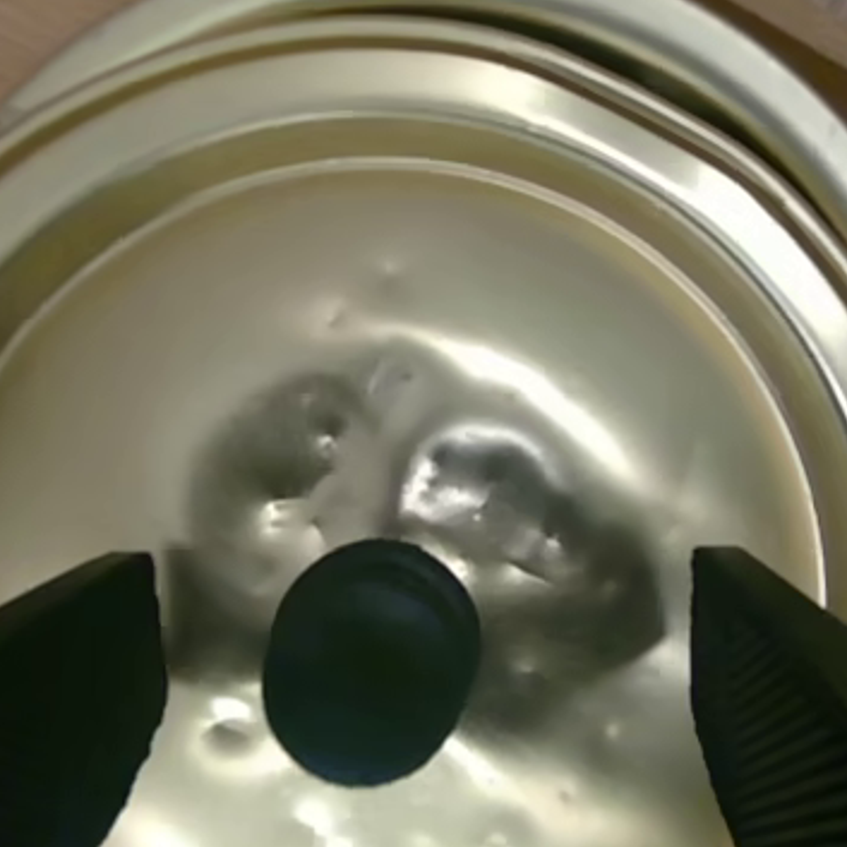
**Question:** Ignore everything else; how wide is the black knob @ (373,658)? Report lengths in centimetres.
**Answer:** Just about 2.7 centimetres.

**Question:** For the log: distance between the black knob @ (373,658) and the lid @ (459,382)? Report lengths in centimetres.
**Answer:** 4.1 centimetres or so.

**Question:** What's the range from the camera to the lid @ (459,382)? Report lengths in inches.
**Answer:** 5.4 inches or so.

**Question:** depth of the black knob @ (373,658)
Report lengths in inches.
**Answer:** Maybe 4.6 inches.

